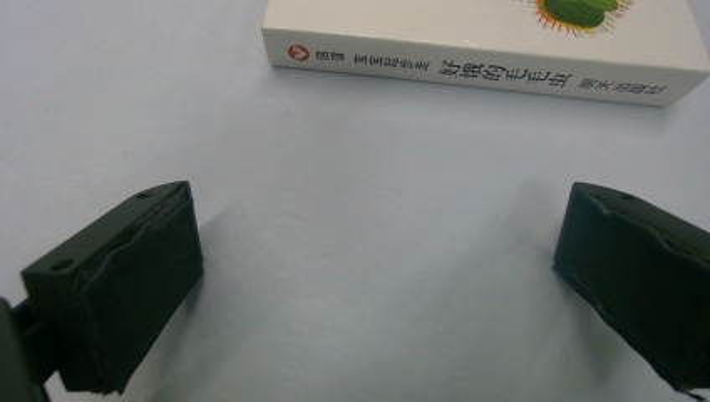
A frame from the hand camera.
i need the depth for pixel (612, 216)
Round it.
0.07 meters
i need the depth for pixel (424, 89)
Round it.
0.12 meters
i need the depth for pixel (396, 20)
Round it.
0.11 meters
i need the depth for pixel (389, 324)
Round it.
0.09 meters
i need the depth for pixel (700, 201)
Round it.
0.10 meters
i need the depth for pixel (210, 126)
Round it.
0.11 meters
